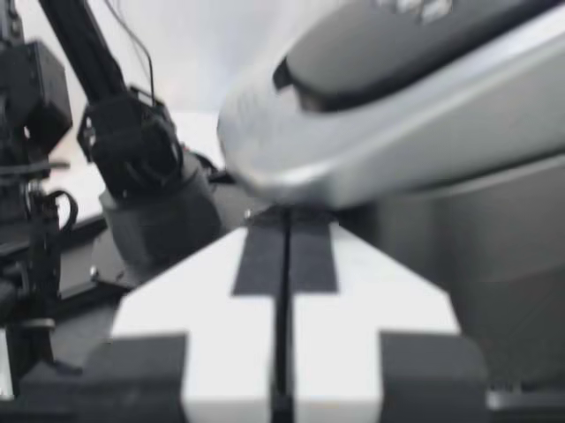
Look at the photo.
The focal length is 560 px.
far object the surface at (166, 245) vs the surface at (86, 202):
The surface at (86, 202)
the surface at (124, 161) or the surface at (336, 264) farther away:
The surface at (124, 161)
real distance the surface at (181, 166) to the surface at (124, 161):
7 cm
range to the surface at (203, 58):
94 cm
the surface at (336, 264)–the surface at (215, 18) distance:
88 cm
